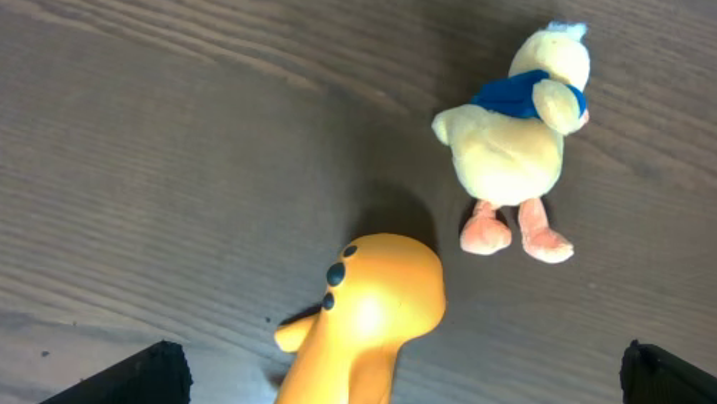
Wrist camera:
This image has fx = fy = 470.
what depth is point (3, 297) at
The distance between the camera and point (3, 297) comes out to 12.2 in.
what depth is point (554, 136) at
The distance between the camera and point (554, 136) comes out to 9.8 in.
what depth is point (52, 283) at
The distance between the camera and point (52, 283) comes out to 12.2 in.
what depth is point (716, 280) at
The distance between the camera and point (716, 280) comes out to 11.7 in.
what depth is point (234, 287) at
The distance between the camera and point (234, 287) comes out to 12.0 in.
